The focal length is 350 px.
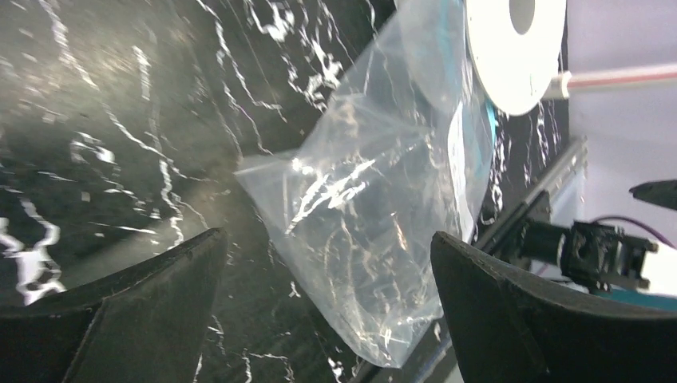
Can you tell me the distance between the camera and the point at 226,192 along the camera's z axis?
0.228m

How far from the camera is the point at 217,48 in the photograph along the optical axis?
211 millimetres

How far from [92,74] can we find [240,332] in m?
0.188

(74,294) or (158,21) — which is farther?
(158,21)

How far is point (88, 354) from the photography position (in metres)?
0.065

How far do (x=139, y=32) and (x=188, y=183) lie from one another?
87 millimetres

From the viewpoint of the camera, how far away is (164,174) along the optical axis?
0.664 ft

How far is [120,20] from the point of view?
0.583 feet

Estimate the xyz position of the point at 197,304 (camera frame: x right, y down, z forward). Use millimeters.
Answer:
(-46, 38, 118)

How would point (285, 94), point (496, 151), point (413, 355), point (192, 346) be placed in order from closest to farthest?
point (192, 346)
point (285, 94)
point (413, 355)
point (496, 151)

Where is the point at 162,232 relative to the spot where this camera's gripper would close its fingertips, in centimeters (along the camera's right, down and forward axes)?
(-10.0, 0.5, 5.7)

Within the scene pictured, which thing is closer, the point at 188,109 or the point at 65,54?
the point at 65,54

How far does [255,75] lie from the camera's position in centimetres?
22.9

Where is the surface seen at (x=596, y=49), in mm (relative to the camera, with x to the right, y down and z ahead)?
(453, -248, 583)

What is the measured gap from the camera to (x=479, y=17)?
0.268 m

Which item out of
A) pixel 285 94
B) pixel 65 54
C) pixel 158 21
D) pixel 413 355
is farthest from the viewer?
pixel 413 355

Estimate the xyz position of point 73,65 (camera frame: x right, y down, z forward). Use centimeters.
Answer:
(-12.8, -6.4, 16.8)

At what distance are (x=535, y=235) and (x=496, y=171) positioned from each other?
5.14 inches

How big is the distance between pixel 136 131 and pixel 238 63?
0.075 m

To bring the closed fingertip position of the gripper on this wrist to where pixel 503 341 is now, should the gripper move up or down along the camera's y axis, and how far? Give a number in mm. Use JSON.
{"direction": "down", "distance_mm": 20}

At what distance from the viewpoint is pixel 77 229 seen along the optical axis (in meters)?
0.179

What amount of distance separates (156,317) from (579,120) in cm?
79.5

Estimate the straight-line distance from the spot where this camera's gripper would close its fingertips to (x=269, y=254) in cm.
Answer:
11.9

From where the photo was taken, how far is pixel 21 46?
15.6 cm

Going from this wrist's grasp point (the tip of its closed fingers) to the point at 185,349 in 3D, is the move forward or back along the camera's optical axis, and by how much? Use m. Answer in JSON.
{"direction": "back", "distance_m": 0.041}

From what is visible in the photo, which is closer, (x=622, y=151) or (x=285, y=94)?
(x=285, y=94)

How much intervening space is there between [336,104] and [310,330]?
190mm
